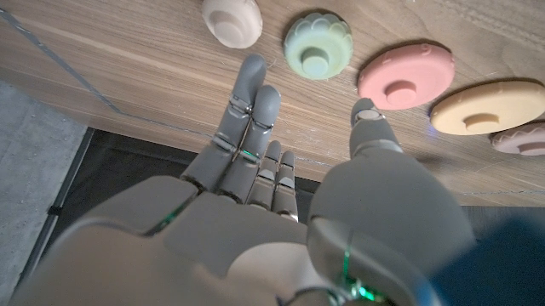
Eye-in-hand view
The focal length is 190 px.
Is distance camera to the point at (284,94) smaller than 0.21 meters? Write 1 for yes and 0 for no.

0

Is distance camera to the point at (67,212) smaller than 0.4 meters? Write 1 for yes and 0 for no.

0

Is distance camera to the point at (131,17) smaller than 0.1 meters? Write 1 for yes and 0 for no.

0

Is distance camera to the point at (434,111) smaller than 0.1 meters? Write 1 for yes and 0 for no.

0

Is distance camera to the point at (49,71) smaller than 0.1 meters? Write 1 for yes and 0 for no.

0

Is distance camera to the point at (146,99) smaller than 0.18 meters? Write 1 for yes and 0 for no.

0

